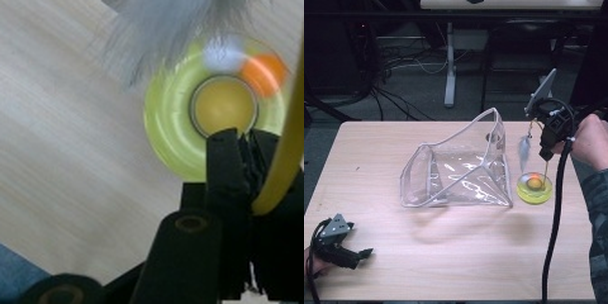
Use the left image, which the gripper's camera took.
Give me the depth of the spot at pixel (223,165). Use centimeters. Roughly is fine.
9 centimeters
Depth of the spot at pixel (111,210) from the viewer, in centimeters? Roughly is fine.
37 centimeters
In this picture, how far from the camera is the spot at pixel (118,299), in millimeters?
68 millimeters
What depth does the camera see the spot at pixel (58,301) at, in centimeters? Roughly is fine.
6 centimeters
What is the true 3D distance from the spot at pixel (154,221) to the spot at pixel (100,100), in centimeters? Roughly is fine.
12 centimeters
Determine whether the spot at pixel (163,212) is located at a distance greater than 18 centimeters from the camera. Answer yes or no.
Yes
